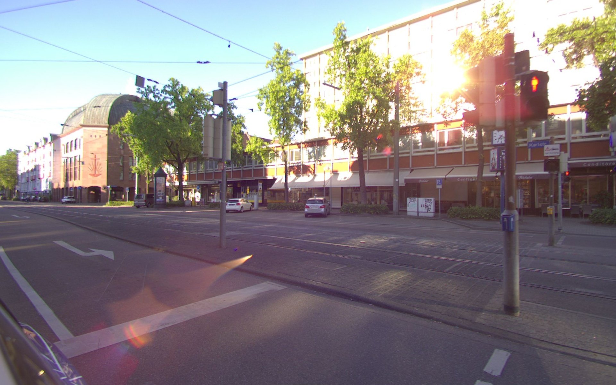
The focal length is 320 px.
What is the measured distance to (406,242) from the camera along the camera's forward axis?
11.0 metres

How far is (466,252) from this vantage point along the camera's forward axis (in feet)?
28.3

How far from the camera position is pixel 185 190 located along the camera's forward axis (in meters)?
58.0

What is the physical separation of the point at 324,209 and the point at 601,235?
52.6ft

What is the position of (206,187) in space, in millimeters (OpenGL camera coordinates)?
(-15424, 655, -51173)

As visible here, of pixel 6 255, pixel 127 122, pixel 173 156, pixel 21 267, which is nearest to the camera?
pixel 21 267

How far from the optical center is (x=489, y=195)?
31.7 m

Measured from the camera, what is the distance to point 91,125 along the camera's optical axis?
6822 cm

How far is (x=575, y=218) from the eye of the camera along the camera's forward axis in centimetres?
2318

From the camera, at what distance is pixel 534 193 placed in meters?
24.9

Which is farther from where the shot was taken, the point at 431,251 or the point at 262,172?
the point at 262,172

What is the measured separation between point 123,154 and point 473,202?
70.4 meters

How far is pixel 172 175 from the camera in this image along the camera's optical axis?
188 feet

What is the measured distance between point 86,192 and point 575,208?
7911cm

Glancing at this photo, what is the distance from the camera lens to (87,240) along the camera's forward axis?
11.4 metres

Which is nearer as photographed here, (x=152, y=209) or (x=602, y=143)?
(x=602, y=143)

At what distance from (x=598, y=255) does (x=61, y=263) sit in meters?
13.1

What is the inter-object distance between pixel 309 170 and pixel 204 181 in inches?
840

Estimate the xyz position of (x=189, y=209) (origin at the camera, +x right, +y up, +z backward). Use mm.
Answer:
(-16442, -2459, -46157)

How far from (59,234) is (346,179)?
84.3 feet

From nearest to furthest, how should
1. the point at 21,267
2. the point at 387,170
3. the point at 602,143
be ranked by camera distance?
1. the point at 21,267
2. the point at 602,143
3. the point at 387,170

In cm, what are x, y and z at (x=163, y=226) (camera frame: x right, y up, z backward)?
(-705, -175, -1615)

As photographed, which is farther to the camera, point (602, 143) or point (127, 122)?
point (127, 122)
